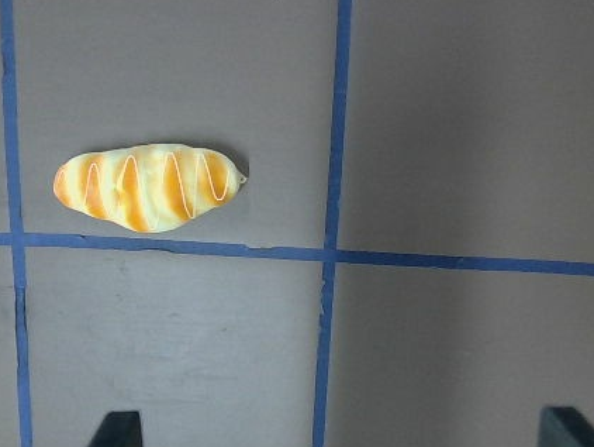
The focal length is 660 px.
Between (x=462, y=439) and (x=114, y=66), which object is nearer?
(x=114, y=66)

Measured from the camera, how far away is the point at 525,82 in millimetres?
479

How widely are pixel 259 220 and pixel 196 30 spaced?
0.472 feet

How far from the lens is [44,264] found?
510 mm

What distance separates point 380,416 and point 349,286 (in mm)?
112

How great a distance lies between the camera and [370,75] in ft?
1.575

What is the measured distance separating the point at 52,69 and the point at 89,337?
0.675 ft

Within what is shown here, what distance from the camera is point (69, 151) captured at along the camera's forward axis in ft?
1.621

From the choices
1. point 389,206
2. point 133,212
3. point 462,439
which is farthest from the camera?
point 462,439

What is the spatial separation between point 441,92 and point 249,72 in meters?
0.139

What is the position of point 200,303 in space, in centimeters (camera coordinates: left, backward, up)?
(7.6, -51.3, -6.3)

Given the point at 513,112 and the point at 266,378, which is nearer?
the point at 513,112

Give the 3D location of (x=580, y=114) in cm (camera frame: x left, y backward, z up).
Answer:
(-20.5, -48.2, 7.8)

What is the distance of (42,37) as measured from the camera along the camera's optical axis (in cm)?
48.0

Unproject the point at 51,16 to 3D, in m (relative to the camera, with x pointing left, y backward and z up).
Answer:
(0.175, -0.477, 0.147)

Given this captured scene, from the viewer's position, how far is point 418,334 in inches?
20.24

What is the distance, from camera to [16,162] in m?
0.496

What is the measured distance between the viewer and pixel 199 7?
47.4 cm

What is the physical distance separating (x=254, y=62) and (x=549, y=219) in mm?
248

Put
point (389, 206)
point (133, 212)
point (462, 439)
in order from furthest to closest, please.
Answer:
point (462, 439)
point (389, 206)
point (133, 212)

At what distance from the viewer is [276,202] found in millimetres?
498

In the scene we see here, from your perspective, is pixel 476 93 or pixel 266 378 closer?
pixel 476 93

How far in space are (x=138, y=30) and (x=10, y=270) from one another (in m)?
0.209
